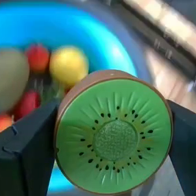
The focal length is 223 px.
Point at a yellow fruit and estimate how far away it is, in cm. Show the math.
Pixel: (68, 63)
Edges: (52, 77), (83, 53)
Apparent size = √((83 − 52)² + (77 − 53)²) = 39 px
Actual size ≈ 4.4 cm
Distance = focal length × actual size ÷ apparent size = 223 × 4.4 ÷ 39 = 25.2 cm
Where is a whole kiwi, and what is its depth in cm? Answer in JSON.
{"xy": [0, 77], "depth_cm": 20.2}
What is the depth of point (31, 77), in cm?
24.4
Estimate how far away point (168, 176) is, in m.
0.266
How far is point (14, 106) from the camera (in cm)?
21.0
